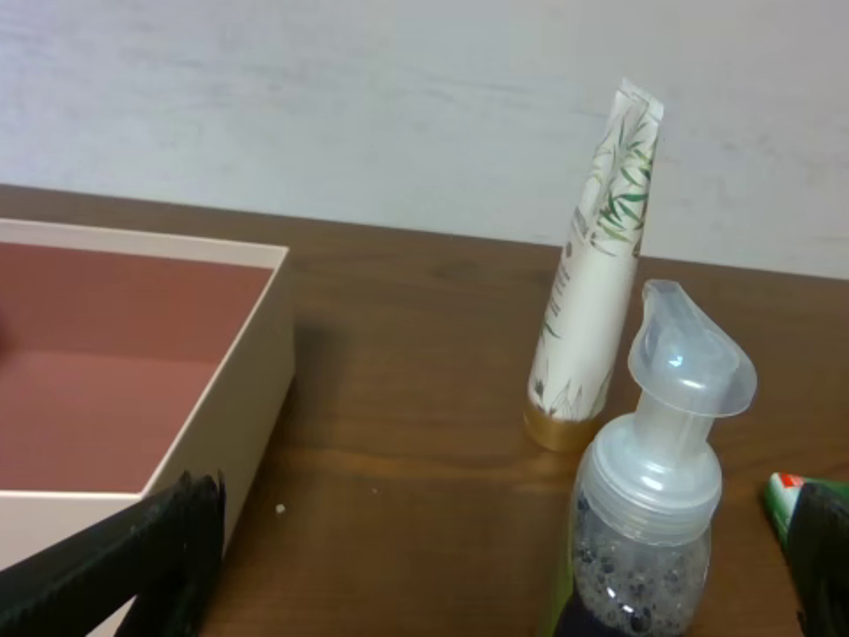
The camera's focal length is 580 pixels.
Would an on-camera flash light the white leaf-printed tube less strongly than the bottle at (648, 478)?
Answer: Yes
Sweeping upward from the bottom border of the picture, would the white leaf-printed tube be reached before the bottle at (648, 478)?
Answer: No
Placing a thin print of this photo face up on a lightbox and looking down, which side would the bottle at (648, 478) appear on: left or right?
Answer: Right
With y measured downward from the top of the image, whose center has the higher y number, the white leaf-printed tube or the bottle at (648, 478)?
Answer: The bottle
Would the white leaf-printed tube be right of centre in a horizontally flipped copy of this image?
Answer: No
